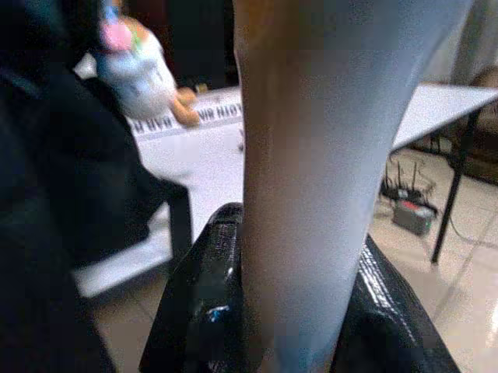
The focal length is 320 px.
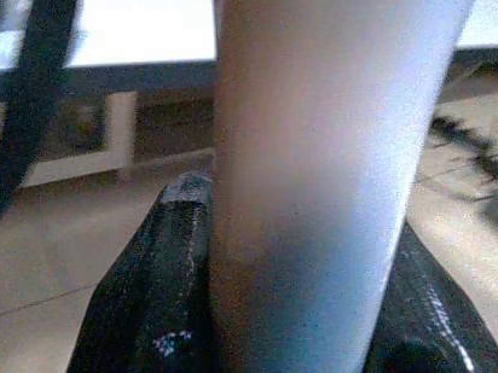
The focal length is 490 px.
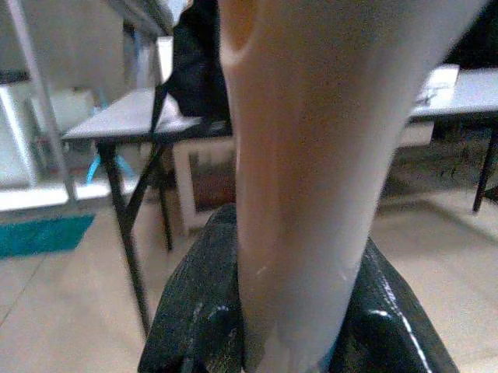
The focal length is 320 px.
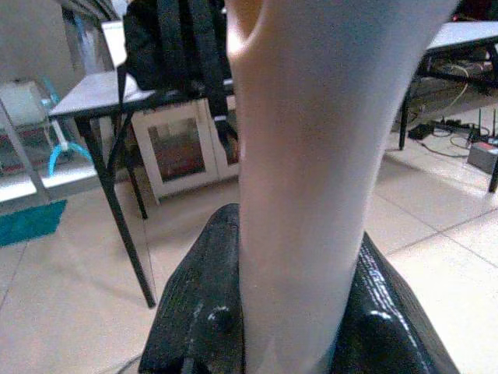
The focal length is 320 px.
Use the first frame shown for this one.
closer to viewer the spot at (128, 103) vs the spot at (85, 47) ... The spot at (85, 47)
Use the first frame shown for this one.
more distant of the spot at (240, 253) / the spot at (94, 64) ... The spot at (94, 64)
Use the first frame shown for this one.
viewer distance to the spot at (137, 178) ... 29.6 centimeters
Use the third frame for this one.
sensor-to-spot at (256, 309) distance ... 6.1 centimeters
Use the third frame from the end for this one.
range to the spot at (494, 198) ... 127.5 centimeters
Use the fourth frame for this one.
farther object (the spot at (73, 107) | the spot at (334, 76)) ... The spot at (73, 107)
